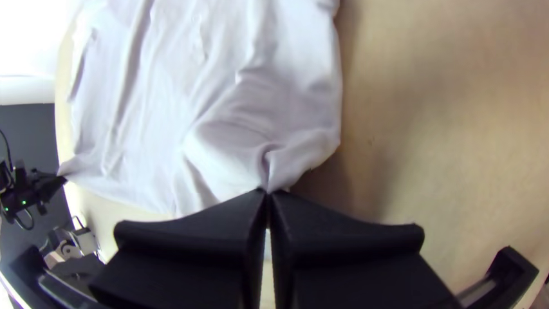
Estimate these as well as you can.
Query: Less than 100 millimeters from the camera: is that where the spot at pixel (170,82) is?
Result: no
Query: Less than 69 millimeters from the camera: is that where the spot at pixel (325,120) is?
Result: no
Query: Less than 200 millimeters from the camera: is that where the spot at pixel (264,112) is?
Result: yes
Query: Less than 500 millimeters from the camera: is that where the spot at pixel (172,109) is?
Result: yes
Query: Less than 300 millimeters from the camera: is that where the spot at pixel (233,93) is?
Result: yes
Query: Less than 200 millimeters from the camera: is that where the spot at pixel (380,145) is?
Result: yes
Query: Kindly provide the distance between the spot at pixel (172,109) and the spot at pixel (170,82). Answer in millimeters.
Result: 27
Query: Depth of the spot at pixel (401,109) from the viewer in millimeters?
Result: 134
